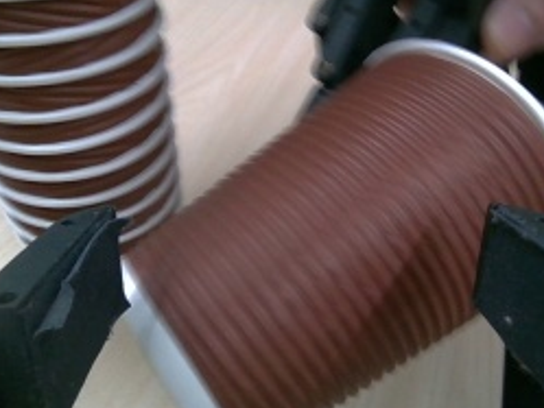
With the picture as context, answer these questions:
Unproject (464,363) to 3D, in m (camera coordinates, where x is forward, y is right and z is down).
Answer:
(0.238, 0.095, 0.079)

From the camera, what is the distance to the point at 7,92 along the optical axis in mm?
157

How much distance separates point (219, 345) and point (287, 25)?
431 millimetres

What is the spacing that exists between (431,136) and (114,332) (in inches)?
7.24

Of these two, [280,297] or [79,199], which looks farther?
[79,199]

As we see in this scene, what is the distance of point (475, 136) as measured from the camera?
0.415 ft

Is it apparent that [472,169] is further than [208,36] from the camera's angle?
No

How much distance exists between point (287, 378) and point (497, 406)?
0.156m

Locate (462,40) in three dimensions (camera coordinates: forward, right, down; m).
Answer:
(0.152, 0.060, -0.052)

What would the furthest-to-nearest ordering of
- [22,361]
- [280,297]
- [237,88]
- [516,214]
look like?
[237,88] → [280,297] → [516,214] → [22,361]

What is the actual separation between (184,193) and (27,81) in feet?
0.529

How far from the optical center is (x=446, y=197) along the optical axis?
0.123 m

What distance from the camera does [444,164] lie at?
0.124 metres

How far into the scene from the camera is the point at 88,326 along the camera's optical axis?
8.1cm

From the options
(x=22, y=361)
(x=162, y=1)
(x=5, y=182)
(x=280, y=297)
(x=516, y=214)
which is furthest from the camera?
(x=162, y=1)

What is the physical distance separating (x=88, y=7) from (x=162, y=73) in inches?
2.05

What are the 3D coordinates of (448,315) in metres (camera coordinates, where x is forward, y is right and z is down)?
(0.132, 0.048, 0.030)

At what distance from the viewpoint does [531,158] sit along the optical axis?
0.420 feet

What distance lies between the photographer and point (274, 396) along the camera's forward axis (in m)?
0.117

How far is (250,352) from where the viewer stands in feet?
0.376

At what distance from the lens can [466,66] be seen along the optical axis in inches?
5.39

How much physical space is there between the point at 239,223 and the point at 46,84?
0.088 metres

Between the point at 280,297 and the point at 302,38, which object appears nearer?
the point at 280,297
